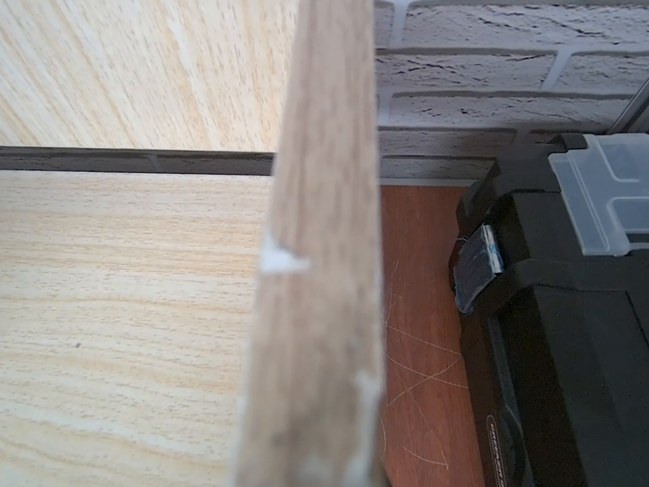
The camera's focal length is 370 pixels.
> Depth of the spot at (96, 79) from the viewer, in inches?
Somewhere near 4.6 inches.
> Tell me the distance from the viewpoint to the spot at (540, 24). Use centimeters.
Roughly 35.0 centimeters.
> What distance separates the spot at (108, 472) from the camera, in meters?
0.123 meters from the camera.
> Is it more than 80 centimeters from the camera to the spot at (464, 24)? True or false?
False.
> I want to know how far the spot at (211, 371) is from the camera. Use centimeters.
14.0 centimeters from the camera.
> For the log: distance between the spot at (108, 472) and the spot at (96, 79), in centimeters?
Around 11.9 centimeters.
